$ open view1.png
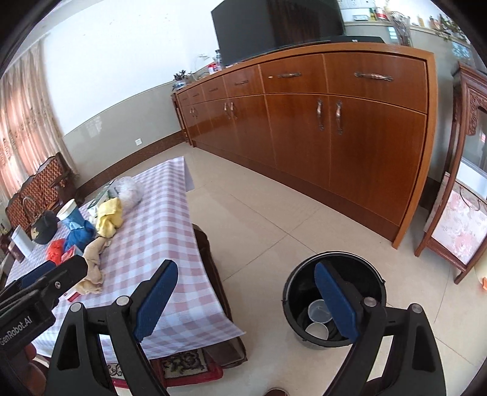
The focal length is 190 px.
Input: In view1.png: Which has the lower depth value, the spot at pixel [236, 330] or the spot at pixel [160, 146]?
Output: spot at pixel [236, 330]
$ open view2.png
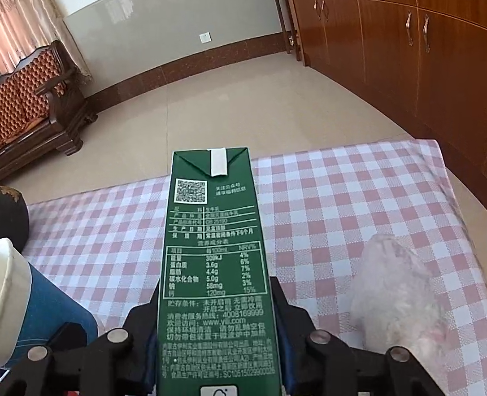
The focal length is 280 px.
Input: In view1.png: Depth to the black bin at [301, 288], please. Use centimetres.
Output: 45
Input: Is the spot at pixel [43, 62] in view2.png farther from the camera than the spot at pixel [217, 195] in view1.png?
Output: Yes
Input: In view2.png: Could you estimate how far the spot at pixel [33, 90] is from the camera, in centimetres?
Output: 171
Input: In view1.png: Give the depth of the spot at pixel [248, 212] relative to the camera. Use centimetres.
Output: 100
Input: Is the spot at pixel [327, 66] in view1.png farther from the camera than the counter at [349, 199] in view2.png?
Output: Yes
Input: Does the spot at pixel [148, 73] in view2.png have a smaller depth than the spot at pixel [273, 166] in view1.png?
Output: No
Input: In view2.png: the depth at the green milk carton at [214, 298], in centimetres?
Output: 9
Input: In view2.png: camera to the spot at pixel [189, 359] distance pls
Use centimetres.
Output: 7
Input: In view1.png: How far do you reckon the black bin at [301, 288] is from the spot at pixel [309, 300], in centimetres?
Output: 9
